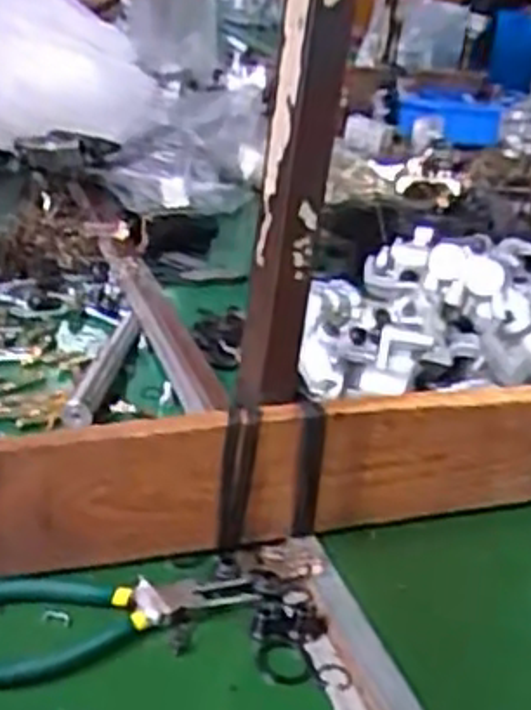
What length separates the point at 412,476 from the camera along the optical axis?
2.119 ft

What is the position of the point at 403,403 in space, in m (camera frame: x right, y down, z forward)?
(0.086, 0.031, 0.622)

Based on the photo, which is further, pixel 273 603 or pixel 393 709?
pixel 273 603

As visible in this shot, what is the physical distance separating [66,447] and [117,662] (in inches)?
4.75

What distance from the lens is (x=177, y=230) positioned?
1052 millimetres

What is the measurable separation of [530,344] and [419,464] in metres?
0.147

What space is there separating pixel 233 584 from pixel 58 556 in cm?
10.5

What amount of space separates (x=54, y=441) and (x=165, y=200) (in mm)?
708

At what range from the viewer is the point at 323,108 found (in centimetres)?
51.1

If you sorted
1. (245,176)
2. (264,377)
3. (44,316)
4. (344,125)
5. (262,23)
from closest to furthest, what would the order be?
(264,377), (44,316), (245,176), (344,125), (262,23)

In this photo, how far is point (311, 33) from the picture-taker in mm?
489

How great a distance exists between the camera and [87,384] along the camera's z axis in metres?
0.808

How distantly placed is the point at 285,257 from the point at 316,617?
0.209 metres

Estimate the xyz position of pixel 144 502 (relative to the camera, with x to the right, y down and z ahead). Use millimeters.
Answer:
(-71, 87, 568)

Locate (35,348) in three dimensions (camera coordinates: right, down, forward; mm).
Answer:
(-200, -6, 840)

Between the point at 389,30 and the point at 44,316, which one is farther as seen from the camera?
the point at 389,30

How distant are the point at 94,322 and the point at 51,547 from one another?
14.30 inches

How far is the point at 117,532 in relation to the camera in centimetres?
57.1

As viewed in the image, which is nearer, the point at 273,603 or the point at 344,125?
the point at 273,603

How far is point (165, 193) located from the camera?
1.207 m

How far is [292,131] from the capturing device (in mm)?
530

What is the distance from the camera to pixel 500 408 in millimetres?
645

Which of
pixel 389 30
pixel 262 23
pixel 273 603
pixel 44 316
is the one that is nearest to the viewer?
pixel 273 603
